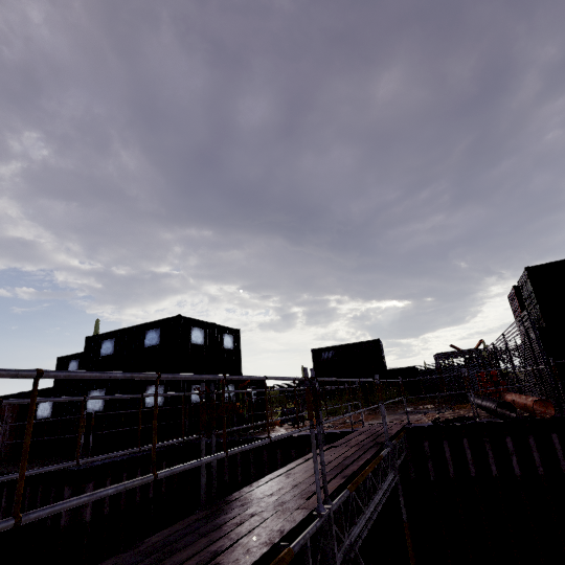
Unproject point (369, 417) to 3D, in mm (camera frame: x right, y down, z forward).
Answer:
(3875, 5992, 14549)

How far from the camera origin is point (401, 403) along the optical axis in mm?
23152

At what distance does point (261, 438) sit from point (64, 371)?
35.6 feet

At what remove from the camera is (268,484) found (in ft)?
15.3

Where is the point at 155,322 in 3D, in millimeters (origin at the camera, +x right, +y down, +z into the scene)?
(-5829, 1889, 15904)

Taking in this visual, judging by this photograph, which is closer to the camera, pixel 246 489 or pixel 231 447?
pixel 246 489

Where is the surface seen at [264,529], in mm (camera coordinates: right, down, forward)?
(-156, 2225, 3030)

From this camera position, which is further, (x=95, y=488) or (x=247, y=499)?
(x=95, y=488)

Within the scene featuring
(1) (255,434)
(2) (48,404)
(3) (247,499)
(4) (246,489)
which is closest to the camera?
(3) (247,499)

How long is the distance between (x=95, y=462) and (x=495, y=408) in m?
11.0

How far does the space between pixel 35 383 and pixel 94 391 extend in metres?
13.5

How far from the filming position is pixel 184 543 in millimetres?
2935

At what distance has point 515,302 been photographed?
1657 centimetres

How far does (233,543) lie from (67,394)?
1345 cm

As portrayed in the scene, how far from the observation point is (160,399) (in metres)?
13.5

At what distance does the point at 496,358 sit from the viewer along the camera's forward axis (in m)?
16.2

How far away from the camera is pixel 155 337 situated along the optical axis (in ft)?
51.5

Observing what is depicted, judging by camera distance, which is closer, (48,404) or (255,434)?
(255,434)

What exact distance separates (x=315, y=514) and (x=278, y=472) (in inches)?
83.6

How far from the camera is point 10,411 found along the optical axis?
1475 cm

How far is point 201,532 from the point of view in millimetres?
3161

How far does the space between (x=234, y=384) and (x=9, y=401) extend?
16.1 metres

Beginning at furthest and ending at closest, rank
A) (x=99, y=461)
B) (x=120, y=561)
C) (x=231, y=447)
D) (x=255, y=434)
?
(x=255, y=434) → (x=231, y=447) → (x=99, y=461) → (x=120, y=561)
